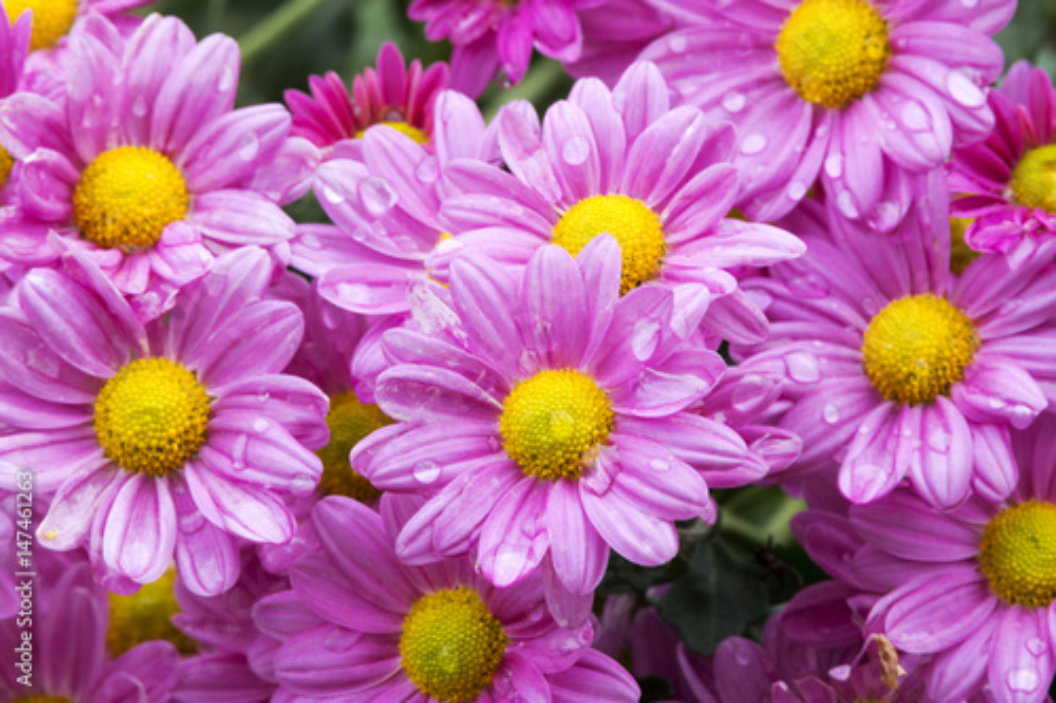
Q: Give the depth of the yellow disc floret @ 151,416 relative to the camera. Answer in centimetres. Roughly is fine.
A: The yellow disc floret @ 151,416 sits about 27cm away.
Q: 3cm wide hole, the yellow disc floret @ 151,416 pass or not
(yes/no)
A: yes
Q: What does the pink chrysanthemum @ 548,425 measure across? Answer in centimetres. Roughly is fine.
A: 5cm, roughly.
